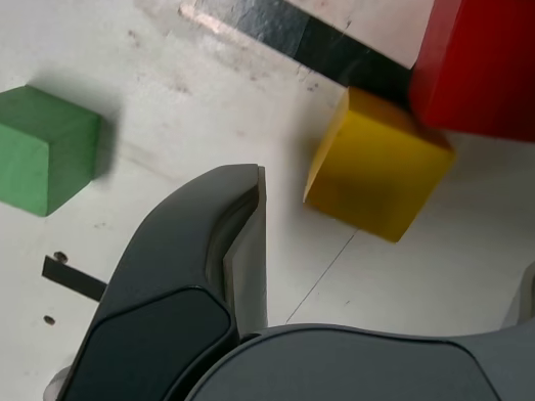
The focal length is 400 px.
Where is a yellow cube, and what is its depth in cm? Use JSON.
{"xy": [376, 173], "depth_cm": 14.1}
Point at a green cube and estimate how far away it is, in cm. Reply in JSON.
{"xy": [24, 147], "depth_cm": 16.4}
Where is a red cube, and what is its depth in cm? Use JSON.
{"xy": [499, 59], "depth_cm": 11.7}
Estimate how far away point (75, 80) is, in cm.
18.6
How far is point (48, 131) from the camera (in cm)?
16.7
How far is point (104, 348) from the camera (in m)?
0.068
